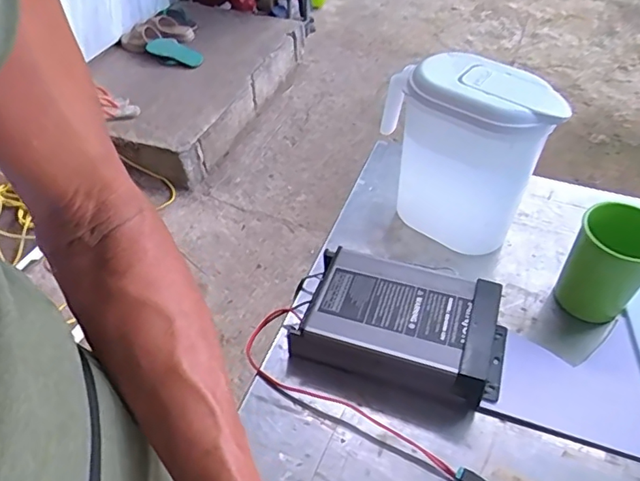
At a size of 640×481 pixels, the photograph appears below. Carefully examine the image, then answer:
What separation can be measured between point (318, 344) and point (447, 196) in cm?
21.0

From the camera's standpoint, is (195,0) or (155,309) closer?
(155,309)

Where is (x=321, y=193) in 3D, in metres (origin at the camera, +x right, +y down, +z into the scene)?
(0.006, -0.160, 1.795)

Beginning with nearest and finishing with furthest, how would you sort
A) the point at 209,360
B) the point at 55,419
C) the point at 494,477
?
the point at 55,419, the point at 209,360, the point at 494,477

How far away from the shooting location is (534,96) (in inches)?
17.86

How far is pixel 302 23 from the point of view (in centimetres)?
241.0

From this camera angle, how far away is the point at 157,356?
298 mm

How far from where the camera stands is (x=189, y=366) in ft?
0.988

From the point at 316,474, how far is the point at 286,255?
1.170 meters

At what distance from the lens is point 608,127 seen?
2.089m

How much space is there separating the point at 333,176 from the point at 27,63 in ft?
5.526

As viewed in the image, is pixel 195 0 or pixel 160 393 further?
pixel 195 0

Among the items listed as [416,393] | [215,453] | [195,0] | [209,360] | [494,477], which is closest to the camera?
[215,453]

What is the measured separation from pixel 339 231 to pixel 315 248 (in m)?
0.972

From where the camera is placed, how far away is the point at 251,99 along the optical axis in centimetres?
204.9

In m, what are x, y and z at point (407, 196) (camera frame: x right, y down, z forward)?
(0.098, -0.050, 0.589)

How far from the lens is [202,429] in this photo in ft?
0.937

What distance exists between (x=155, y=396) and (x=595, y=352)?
1.347 feet

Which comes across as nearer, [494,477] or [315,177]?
[494,477]

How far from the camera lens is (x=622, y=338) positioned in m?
0.519

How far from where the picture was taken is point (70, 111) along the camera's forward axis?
24.6 centimetres

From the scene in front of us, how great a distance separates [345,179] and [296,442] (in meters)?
1.474

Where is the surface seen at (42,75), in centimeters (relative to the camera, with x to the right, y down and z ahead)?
(-11.8, -7.0, 22.3)
